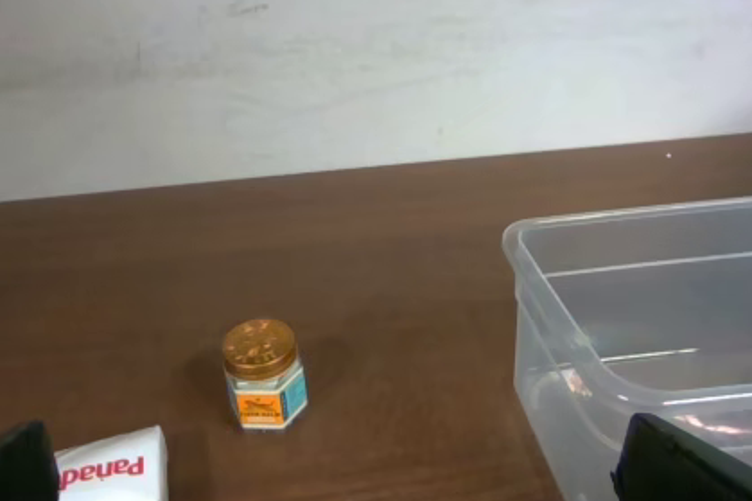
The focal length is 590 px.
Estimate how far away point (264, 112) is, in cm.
59.1
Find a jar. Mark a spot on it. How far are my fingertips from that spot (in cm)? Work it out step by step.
Where the fingertips would meet: at (337, 448), depth ≈ 9.5 cm
Jar: at (259, 347), depth ≈ 29.8 cm
Forward = object depth - fingertip depth = 29.8 - 9.5 = 20.3 cm
Right of the fingertips ≈ -4.2 cm
Down from the fingertips ≈ 2.0 cm
Straight-line distance = sqrt(forward^2 + right^2 + down^2) = sqrt(20.3^2 + (-4.2)^2 + 2.0^2) = 20.8 cm
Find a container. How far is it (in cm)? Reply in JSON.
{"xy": [709, 311], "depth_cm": 32.4}
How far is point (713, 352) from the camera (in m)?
0.339
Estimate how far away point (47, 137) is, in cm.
58.8
